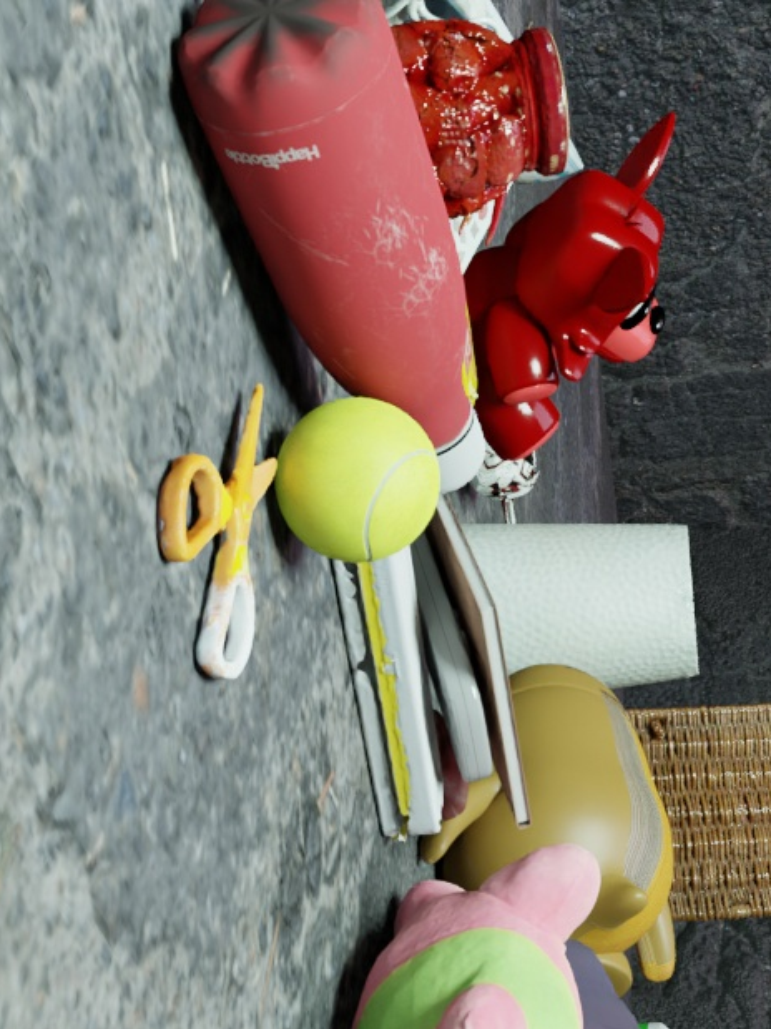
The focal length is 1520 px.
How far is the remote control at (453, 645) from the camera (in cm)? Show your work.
Edge pixels: (420, 539), (477, 780)
Physical size across the line of sight ~ 13.1 cm
Apparent size = sqrt((477 - 420)**2 + (780 - 539)**2) = 248 px
Depth = focal length * physical size / apparent size = 1520 * 13.1 / 248 = 80.3 cm
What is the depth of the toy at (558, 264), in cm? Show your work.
Edge pixels: (674, 114), (501, 458)
Physical size across the line of sight ~ 24.3 cm
Apparent size = sqrt((674 - 501)**2 + (458 - 114)**2) = 385 px
Depth = focal length * physical size / apparent size = 1520 * 24.3 / 385 = 95.9 cm
